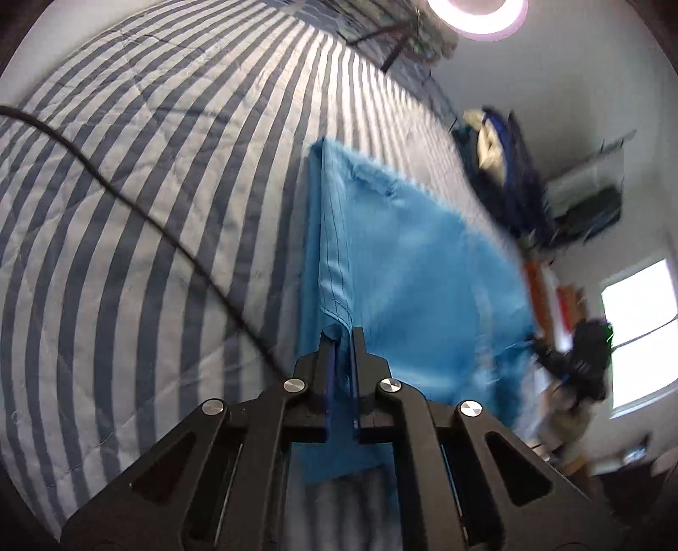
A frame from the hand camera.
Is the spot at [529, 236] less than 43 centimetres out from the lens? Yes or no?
no
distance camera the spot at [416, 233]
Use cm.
Around 23.3 centimetres.
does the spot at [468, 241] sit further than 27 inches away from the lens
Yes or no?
no
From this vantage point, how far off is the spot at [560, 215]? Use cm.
That's 191.3 centimetres.
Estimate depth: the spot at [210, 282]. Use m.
Estimated at 0.135 metres.
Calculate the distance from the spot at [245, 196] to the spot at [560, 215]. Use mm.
~2944 millimetres
